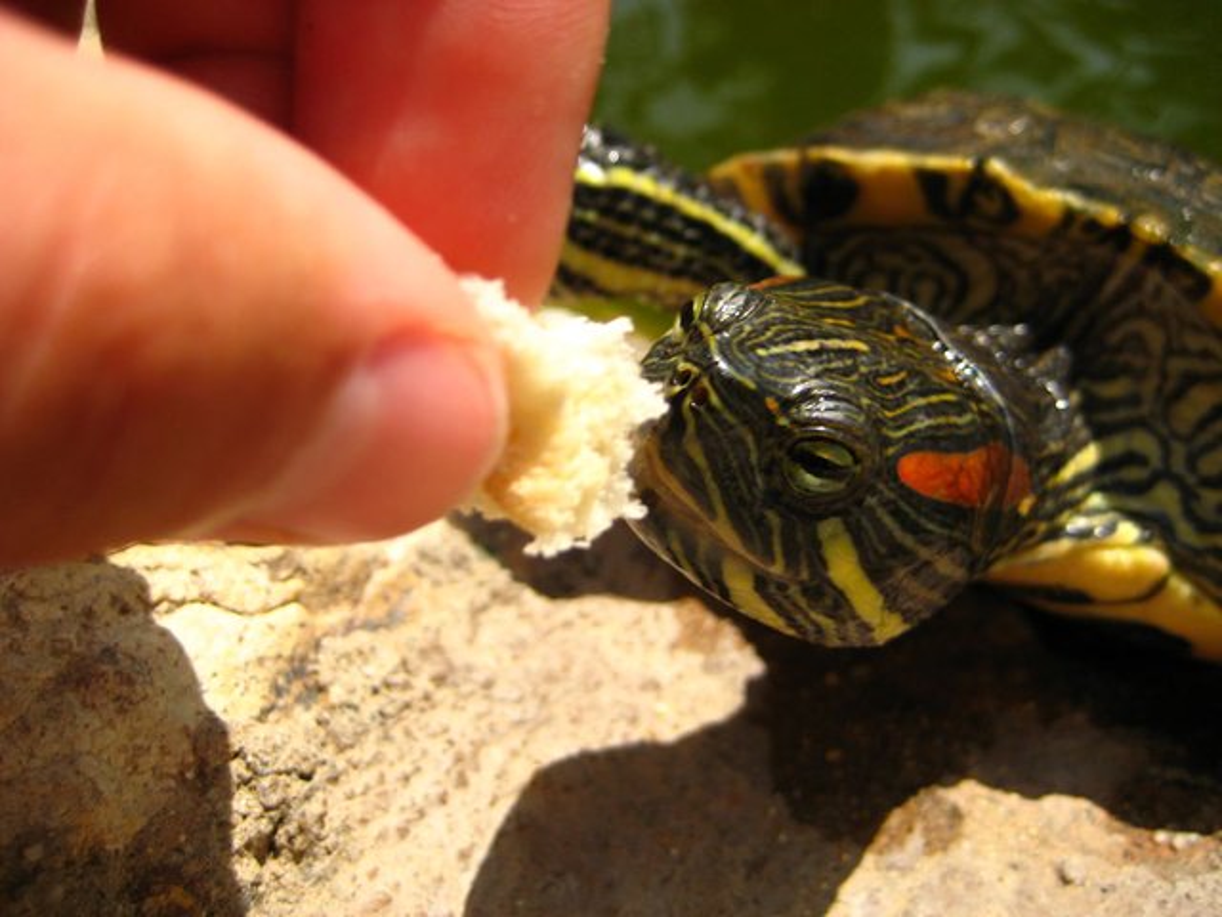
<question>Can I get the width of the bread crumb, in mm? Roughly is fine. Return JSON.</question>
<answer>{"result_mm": 12}</answer>
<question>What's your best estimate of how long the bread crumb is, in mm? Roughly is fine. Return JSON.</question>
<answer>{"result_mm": 18}</answer>
